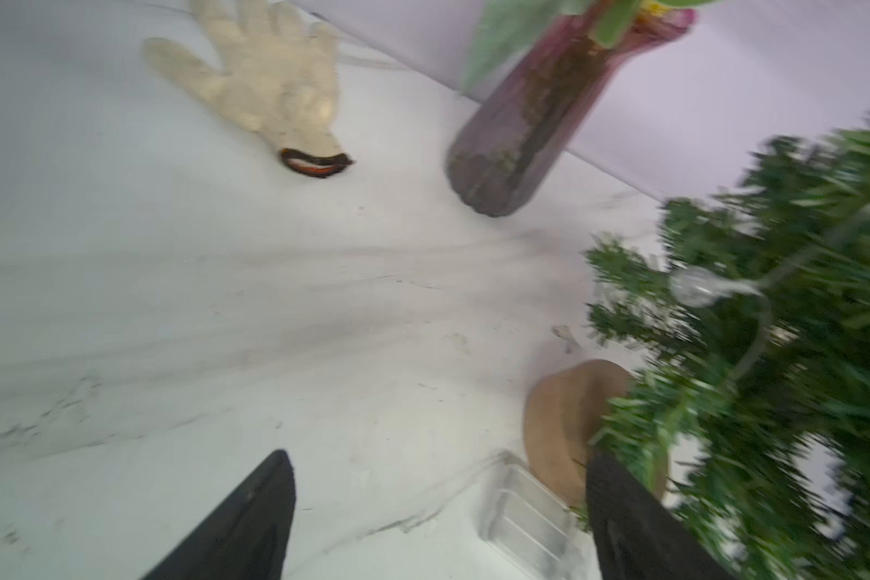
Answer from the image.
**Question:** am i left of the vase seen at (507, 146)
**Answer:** Yes

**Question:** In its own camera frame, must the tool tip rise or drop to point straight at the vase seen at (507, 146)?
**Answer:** Up

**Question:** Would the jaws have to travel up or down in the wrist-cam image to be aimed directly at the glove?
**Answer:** Up

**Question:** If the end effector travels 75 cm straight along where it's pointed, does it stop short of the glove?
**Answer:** No

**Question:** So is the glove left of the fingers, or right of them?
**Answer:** Left

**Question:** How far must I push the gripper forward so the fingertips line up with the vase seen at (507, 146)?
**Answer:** 28.3 cm

